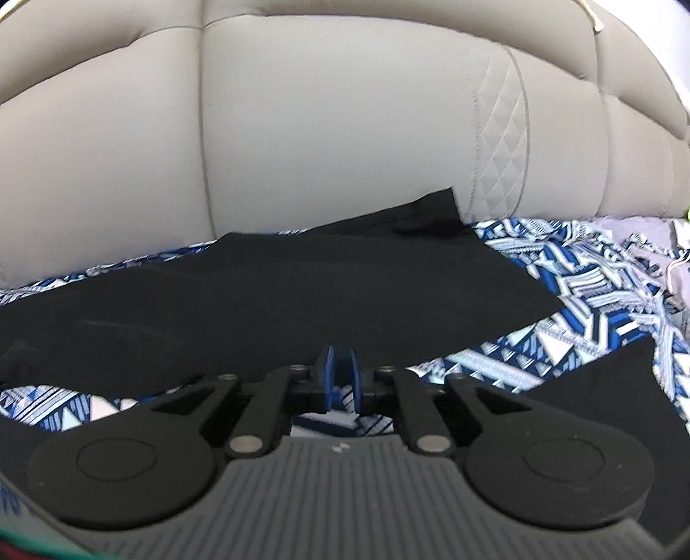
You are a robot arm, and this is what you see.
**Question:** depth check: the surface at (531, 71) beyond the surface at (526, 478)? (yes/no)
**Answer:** yes

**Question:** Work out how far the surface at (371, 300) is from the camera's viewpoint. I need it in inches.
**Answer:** about 8.9 in

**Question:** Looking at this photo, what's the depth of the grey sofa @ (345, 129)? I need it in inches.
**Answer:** about 11.9 in

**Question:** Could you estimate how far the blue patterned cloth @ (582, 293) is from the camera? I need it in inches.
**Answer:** about 9.7 in

